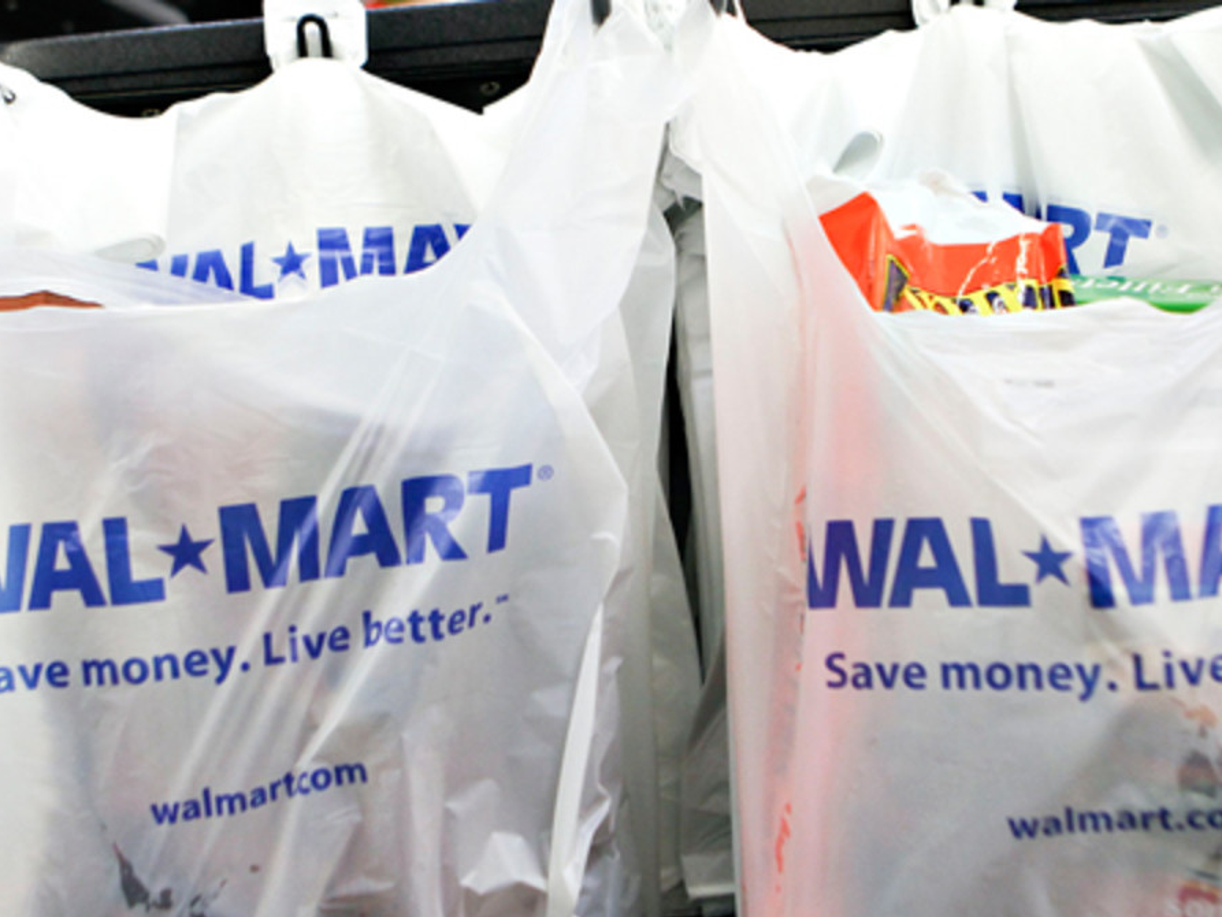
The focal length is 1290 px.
Operator: What is the distance between the camera and the colorful package inside bag seen at x=944, y=249? Use a full sentence.
Robot: Along the camera's viewing axis, the colorful package inside bag seen at x=944, y=249 is 537 mm out.
